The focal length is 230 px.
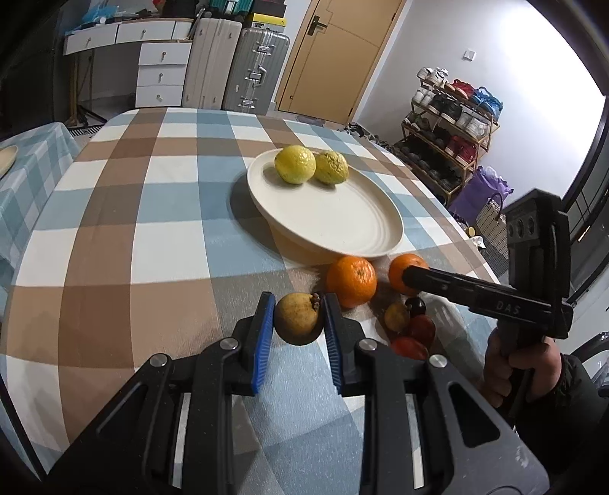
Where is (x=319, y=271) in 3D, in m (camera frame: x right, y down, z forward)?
(0.020, 0.030, 0.214)

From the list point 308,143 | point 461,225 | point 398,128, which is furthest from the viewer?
point 398,128

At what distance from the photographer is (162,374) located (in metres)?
0.06

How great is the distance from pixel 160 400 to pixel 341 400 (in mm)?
129

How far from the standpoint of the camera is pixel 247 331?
93 mm

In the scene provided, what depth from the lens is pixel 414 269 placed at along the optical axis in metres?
0.18

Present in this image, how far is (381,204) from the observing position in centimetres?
31.5

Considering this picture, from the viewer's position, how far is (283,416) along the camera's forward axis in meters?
0.12

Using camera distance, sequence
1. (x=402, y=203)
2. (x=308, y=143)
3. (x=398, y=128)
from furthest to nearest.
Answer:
(x=398, y=128) → (x=308, y=143) → (x=402, y=203)

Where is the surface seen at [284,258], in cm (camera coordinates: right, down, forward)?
(-1.3, 1.7, 21.1)

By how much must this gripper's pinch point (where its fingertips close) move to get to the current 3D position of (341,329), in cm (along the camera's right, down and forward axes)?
(1.9, 0.4, -3.7)

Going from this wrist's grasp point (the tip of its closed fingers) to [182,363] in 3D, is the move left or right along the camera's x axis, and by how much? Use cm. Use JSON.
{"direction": "left", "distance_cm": 4.3}

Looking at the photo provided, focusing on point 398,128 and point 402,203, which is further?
point 398,128

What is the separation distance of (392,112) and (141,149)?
2.42 meters

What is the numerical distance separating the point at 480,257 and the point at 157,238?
0.53 metres

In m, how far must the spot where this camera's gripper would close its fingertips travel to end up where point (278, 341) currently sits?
0.05

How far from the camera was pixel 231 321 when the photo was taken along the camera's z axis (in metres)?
0.15

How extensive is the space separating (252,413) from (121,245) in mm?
165

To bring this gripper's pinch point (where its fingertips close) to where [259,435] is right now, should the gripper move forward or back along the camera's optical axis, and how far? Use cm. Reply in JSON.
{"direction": "back", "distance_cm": 2.7}

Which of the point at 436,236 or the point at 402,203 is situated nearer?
the point at 436,236

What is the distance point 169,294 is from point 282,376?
98 mm

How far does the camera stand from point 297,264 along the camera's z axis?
212 mm

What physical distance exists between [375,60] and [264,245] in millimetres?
2743

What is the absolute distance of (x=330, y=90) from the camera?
211.8 centimetres

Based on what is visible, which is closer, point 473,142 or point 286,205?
point 286,205

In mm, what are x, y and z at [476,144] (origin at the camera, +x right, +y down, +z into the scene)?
(1180, -627, 1120)

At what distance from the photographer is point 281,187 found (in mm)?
281
